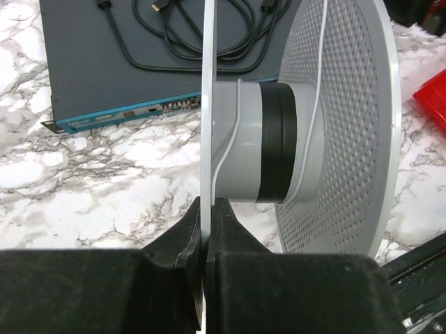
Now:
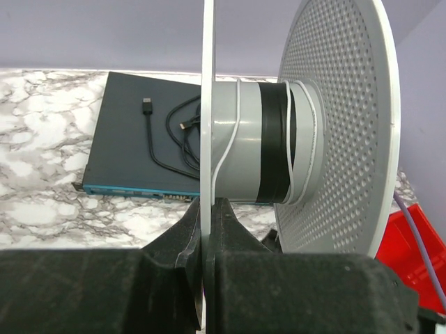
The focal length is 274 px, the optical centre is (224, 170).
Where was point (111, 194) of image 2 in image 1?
[98, 126]
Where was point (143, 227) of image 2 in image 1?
[150, 154]
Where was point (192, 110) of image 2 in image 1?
out of view
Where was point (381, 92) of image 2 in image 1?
moved
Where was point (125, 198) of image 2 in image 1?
[118, 126]
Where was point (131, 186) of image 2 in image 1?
[116, 106]
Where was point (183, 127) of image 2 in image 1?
[157, 9]
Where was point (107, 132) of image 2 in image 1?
[62, 47]
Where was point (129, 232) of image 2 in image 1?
[136, 164]
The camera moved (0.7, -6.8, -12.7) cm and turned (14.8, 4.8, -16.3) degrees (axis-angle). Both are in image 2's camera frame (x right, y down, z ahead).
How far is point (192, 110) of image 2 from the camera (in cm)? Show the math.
Match in image 1: out of view, so can't triangulate
Estimated depth ≈ 63.7 cm
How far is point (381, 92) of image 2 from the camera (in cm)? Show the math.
Match in image 1: it moved, so can't triangulate
Estimated depth ≈ 9.8 cm
